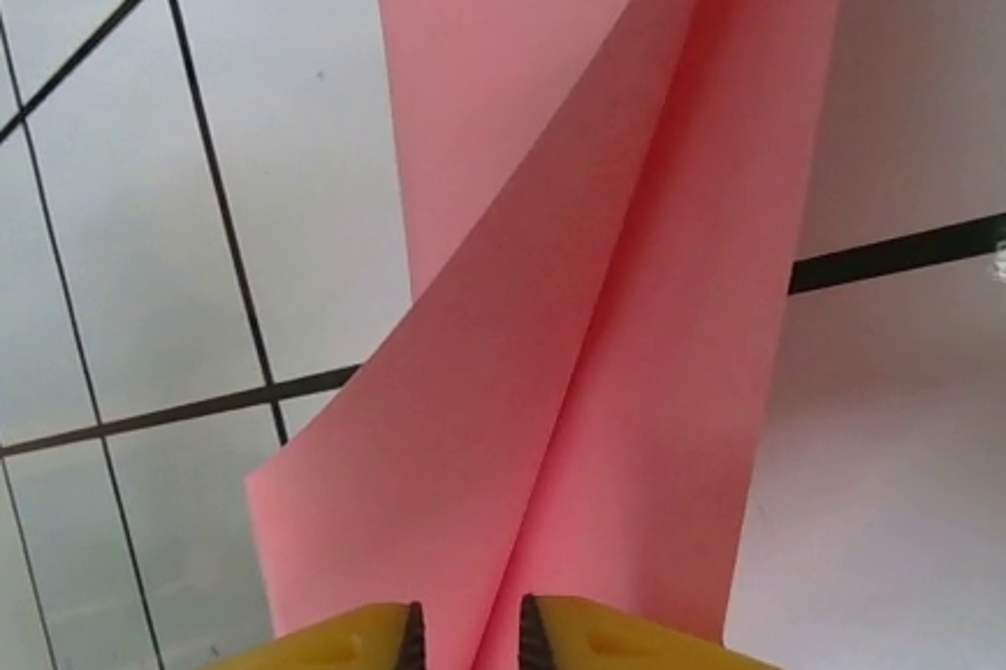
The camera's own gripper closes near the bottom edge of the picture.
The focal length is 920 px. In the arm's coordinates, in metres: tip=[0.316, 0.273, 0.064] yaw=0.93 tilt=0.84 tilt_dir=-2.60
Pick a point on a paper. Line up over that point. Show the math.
Paper: at (589, 379)
Spot straight below the gripper: (697, 525)
Offset right in the picture ≈ -0.017 m
Offset up in the picture ≈ 0.017 m
Picture right, in the arm's axes = (cos(yaw), sin(yaw)) = (cos(0.93), sin(0.93)) = (0.598, 0.802)
Picture up, in the arm's axes = (-sin(yaw), cos(yaw)) = (-0.802, 0.598)
Move = offset right × picture right + offset up × picture up = -0.017 × (0.598, 0.802) + 0.017 × (-0.802, 0.598) = (-0.024, -0.003) m
New position = tip + move = (0.316, 0.273) + (-0.024, -0.003) = (0.292, 0.270) m
Length of the move = √((-0.024)² + (-0.003)²) = 0.024 m
Lined up already (within 0.02 m)? 0.024 ≥ 0.02, so no
